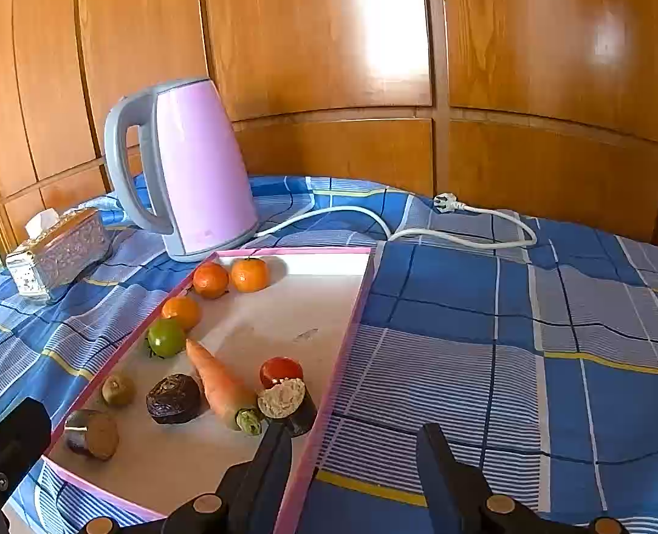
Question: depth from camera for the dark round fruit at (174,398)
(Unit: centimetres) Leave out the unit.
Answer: 22.8

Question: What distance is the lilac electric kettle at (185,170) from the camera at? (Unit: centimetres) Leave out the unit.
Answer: 43.9

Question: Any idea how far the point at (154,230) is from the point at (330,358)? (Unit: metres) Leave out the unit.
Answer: 0.305

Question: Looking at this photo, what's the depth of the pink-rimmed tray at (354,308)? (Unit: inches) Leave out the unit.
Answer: 11.3

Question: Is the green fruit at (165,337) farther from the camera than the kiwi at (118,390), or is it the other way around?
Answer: green fruit

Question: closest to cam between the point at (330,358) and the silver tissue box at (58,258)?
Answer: point at (330,358)

